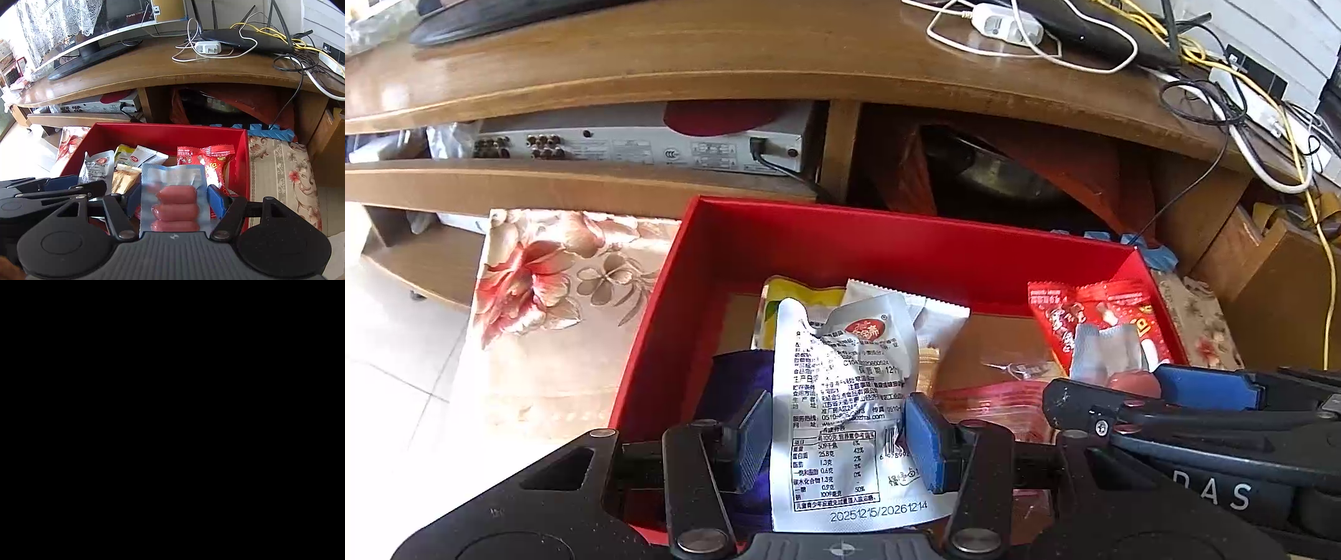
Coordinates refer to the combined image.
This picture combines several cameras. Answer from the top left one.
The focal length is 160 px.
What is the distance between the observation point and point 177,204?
0.13 metres

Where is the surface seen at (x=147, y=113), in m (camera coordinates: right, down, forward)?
(-0.061, -0.082, 0.356)

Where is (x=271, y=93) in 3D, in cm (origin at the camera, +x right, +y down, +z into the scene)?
(24.9, -14.5, 33.9)

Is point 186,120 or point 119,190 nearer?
point 119,190

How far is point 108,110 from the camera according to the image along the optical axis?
372mm

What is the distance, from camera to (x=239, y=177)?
0.21m

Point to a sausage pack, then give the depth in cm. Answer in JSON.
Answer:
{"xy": [174, 197], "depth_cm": 12.8}

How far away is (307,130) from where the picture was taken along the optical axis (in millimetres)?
325

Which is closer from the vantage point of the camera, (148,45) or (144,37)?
(148,45)

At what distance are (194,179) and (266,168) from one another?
0.587 feet

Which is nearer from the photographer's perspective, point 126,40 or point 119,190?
point 119,190

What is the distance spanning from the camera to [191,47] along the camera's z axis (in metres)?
0.32

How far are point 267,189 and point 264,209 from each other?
0.19 m

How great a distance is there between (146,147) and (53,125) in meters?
0.42

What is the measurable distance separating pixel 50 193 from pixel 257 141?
32.2 cm

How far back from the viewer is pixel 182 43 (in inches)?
15.67

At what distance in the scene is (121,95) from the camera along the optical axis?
0.36 metres

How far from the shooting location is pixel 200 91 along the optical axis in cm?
34.0
